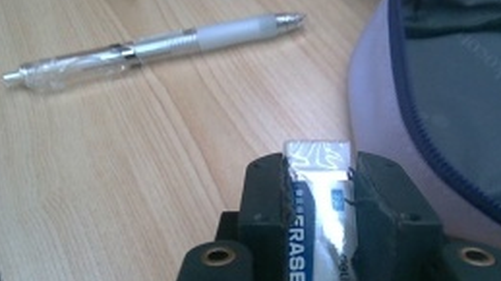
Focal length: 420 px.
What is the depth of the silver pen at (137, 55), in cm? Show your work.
Real span ≈ 14.6 cm
Edge pixels: (6, 84), (302, 20)
Span in the image = √((302 − 6)² + (84 − 20)²) = 303 px
Depth = focal length × real span / span in the image = 420 × 14.6 / 303 = 20.2 cm
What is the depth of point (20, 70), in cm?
19.9
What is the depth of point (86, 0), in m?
0.233
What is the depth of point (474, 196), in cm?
11.9
